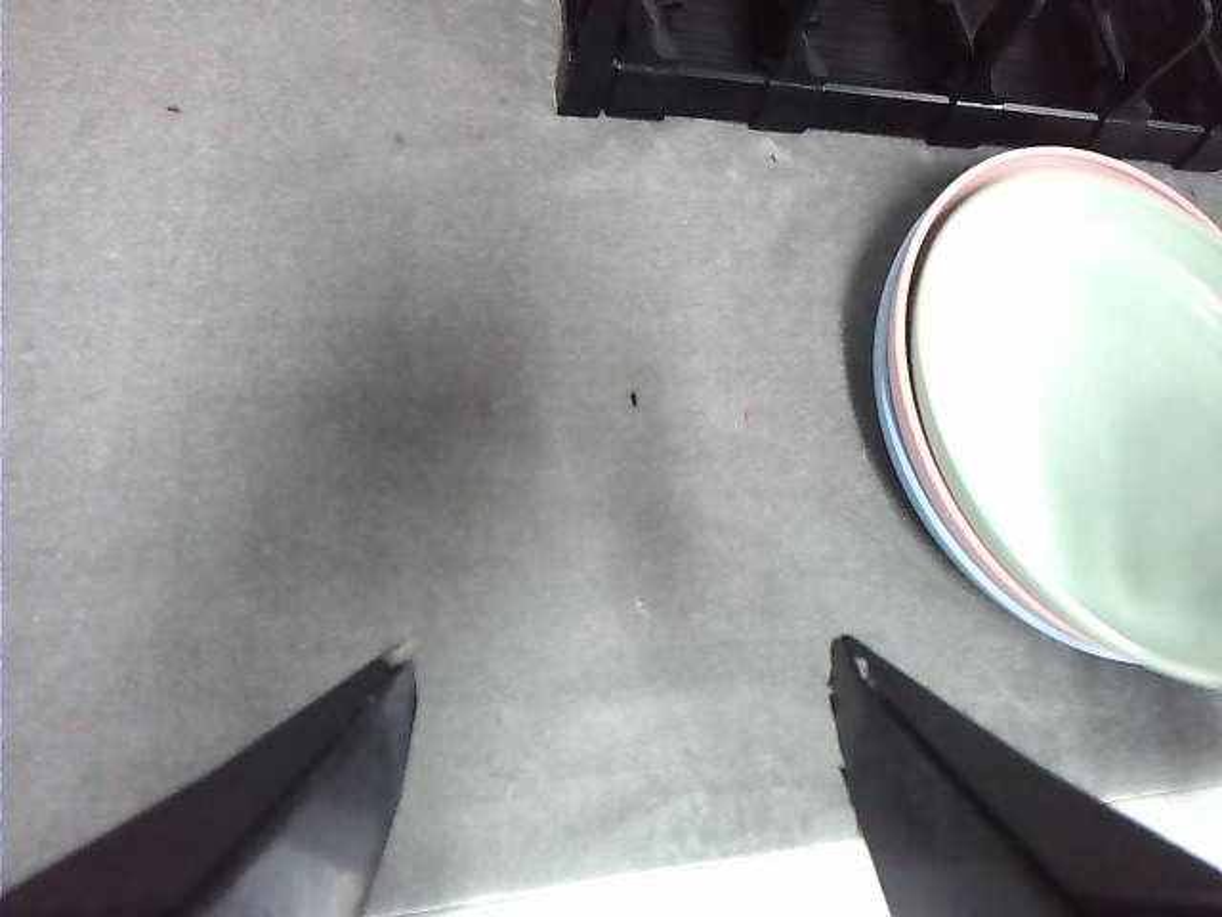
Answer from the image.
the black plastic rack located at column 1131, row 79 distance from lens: 36.3 cm
